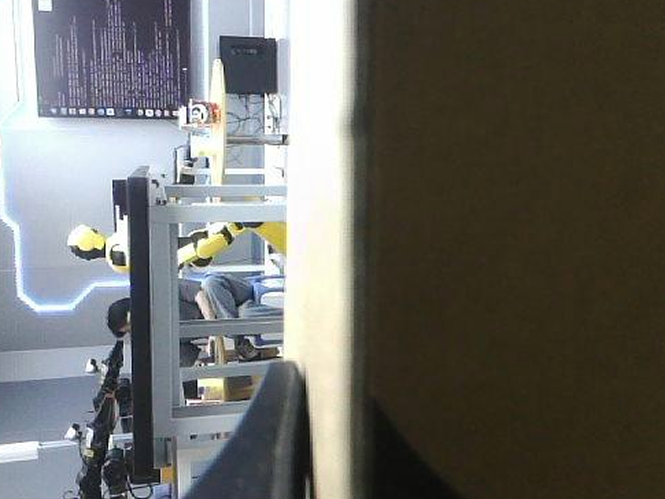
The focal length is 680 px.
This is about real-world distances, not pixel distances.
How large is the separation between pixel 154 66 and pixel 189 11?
520mm

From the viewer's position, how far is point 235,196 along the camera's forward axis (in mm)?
2011

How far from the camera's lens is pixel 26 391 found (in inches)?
199.58

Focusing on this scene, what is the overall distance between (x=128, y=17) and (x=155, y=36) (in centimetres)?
24.4

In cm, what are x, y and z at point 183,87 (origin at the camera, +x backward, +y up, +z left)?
(-539.5, 131.2, 120.4)

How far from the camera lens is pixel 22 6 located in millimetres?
4985

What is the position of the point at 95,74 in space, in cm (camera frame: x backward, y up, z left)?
(-520.6, 136.5, 184.8)

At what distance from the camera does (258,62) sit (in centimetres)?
546.6

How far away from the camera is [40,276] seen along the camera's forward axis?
536.4cm

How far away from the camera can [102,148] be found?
5315 mm

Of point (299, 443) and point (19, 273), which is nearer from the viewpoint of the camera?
point (299, 443)

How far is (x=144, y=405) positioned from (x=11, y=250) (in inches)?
161.32

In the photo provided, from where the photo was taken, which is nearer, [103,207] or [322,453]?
[322,453]

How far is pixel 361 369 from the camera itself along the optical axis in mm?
92

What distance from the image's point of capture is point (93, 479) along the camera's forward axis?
6.081ft

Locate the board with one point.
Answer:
(557, 280)

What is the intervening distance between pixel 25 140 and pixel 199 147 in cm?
237.7
